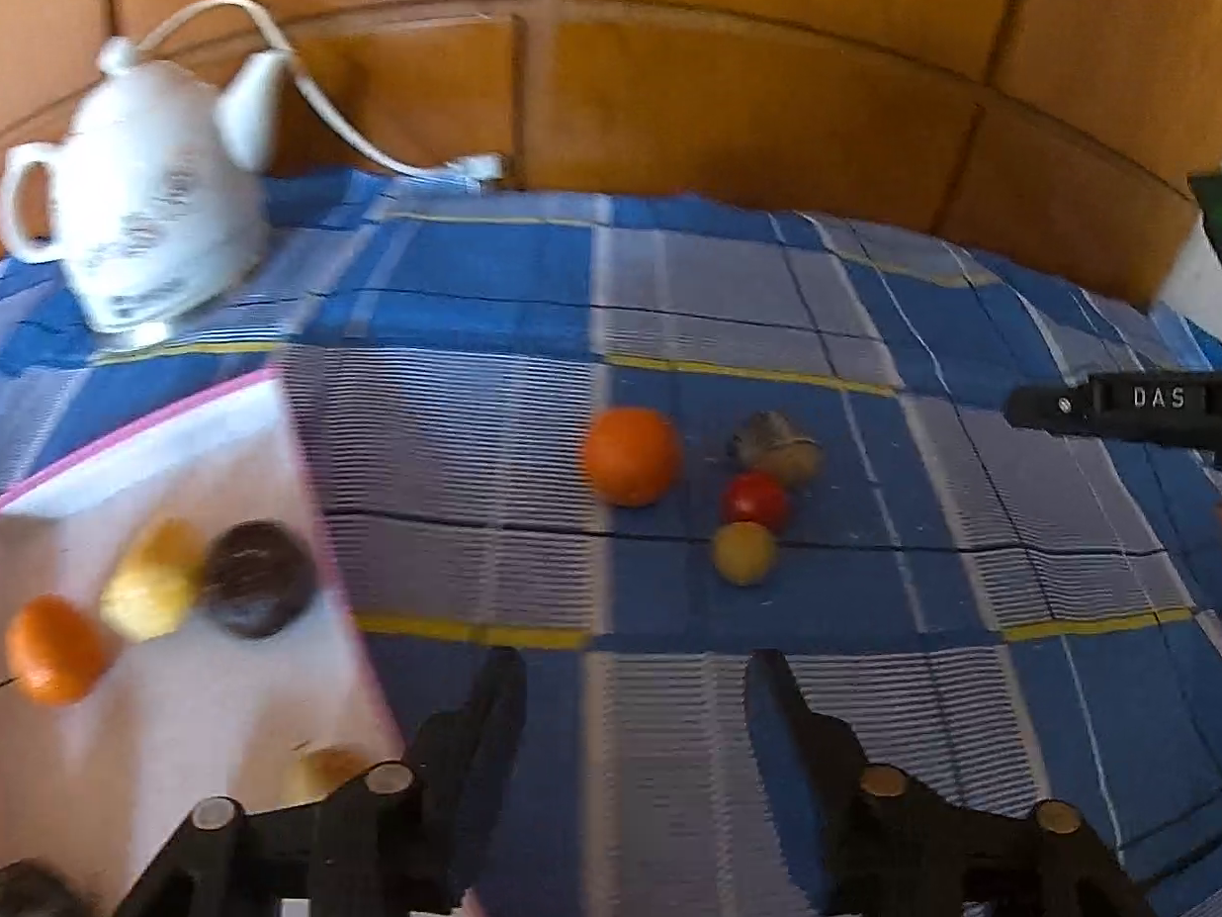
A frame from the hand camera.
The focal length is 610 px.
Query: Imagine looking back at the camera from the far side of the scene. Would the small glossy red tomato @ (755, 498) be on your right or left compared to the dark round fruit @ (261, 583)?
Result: Left
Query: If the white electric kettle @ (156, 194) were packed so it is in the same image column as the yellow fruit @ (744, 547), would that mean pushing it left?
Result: No
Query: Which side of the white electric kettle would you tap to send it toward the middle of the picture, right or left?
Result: Left
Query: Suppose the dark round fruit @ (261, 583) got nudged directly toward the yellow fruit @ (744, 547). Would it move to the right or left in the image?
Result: Right
